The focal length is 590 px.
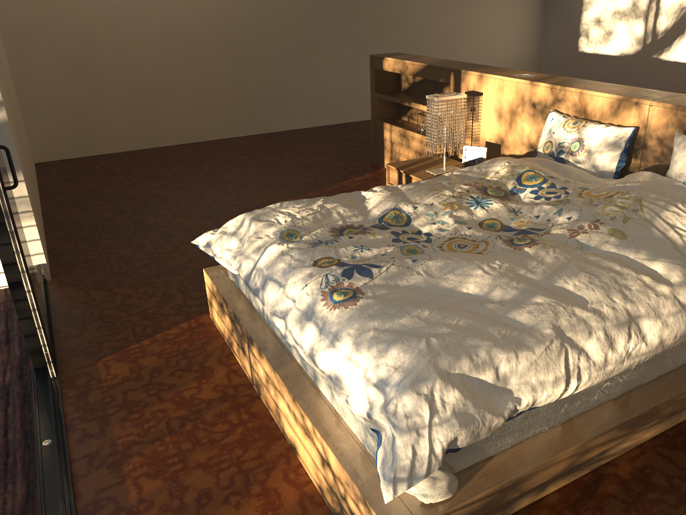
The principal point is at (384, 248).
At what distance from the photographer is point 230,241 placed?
8.40ft

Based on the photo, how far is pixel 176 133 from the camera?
20.8ft

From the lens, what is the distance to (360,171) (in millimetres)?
5337

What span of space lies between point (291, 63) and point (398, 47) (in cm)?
142

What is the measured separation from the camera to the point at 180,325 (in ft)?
9.54

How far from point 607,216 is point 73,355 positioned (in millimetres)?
2400

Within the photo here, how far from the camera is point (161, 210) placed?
4448mm

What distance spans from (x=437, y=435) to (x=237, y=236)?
4.75 ft

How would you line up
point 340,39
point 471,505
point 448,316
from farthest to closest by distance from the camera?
point 340,39 > point 448,316 > point 471,505

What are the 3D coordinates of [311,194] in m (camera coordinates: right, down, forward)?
(-0.59, -0.44, 4.76)

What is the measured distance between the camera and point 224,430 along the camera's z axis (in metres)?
2.21

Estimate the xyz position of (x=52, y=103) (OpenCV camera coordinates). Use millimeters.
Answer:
(-3176, -1387, 5670)

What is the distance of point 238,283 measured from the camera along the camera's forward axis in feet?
8.71

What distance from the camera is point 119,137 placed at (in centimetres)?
607

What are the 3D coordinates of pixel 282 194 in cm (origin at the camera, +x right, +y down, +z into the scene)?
(-82, -43, 475)

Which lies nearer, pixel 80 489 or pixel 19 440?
pixel 80 489

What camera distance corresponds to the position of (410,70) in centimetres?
472

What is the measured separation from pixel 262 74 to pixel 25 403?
4.94 metres

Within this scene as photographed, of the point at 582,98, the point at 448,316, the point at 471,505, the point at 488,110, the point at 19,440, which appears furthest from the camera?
the point at 488,110

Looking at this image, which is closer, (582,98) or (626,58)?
(582,98)

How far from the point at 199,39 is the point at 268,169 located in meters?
1.80

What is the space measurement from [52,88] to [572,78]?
4.77 meters

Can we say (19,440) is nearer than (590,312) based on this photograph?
No
